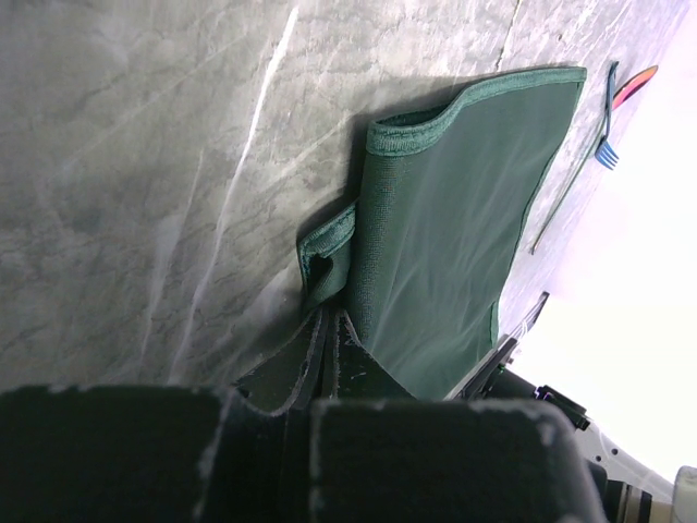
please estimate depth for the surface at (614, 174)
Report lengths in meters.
Roughly 0.702 m from the viewpoint.

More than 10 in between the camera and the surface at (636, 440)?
yes

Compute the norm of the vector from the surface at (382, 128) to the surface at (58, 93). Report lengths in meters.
Around 0.079 m, point to point.

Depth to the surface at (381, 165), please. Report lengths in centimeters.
I'd estimate 12.5 cm.

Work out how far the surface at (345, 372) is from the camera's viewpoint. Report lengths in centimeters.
That's 8.7 cm.

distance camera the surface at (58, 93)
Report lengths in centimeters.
It's roughly 6.3 cm from the lens.

